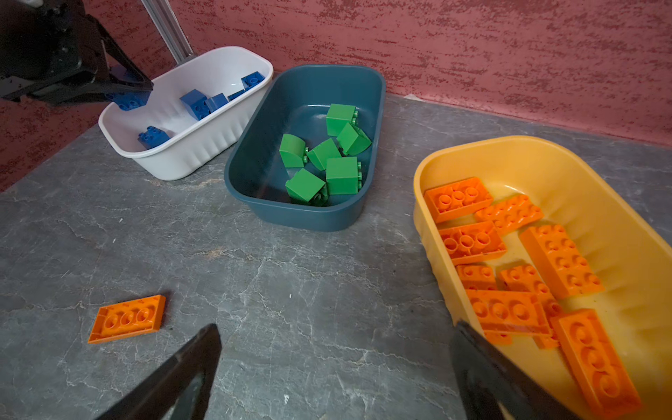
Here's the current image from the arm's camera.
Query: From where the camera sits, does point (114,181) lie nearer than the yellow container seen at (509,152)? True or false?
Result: false
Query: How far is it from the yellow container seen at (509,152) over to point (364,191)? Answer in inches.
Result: Best guess: 6.6 in.
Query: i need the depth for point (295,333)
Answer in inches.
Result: Estimated at 9.0 in.
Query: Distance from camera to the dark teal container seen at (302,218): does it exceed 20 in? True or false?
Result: false
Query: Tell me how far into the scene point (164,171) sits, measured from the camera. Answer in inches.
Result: Somewhere near 12.7 in.
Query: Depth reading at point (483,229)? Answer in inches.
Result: Depth: 9.7 in.
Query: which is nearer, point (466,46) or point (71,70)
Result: Point (71,70).
